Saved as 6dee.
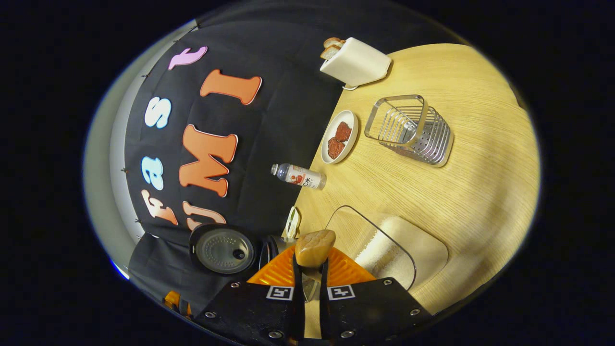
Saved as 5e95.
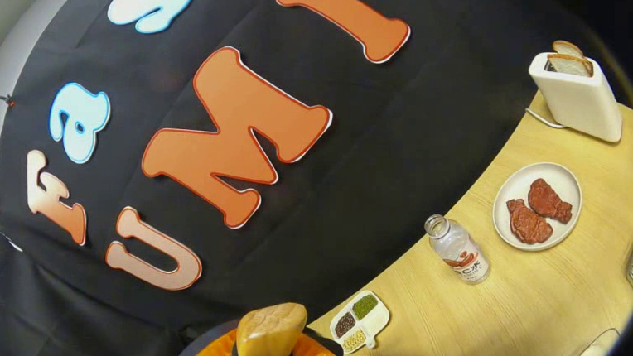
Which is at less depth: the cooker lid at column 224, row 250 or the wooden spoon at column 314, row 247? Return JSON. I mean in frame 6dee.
{"estimate": "wooden spoon"}

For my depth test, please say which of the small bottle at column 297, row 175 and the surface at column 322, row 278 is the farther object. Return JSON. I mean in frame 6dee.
{"estimate": "small bottle at column 297, row 175"}

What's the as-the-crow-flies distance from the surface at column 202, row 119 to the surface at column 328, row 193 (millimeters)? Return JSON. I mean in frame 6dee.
{"estimate_mm": 652}

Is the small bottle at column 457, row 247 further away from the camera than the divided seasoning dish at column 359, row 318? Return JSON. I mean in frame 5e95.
{"estimate": false}

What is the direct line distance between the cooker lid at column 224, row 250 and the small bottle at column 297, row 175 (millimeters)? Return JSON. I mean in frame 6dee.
{"estimate_mm": 356}

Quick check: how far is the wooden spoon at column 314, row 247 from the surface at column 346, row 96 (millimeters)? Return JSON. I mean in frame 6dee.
{"estimate_mm": 617}

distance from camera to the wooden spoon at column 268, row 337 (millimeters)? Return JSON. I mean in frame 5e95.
{"estimate_mm": 80}

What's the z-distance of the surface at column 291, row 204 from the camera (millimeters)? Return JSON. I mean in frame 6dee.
{"estimate_mm": 832}

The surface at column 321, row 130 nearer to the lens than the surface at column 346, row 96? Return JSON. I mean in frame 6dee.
{"estimate": false}

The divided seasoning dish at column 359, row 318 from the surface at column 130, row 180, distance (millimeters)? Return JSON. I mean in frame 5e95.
{"estimate_mm": 672}

